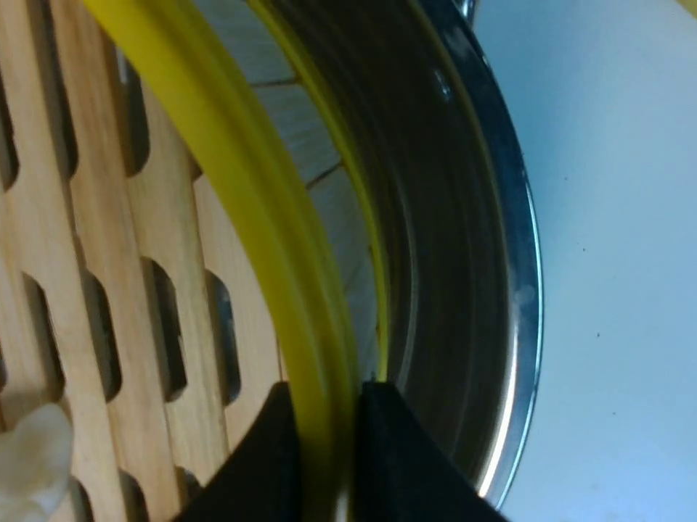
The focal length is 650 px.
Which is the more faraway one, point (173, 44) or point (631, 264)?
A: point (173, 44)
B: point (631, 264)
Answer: B
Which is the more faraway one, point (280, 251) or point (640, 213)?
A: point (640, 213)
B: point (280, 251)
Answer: A
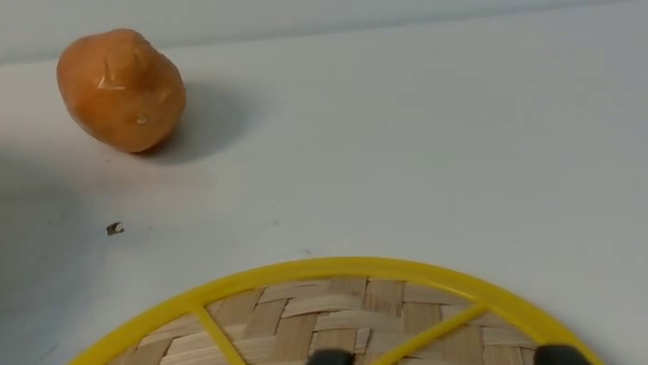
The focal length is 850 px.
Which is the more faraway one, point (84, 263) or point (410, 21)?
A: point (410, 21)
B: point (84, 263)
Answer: A
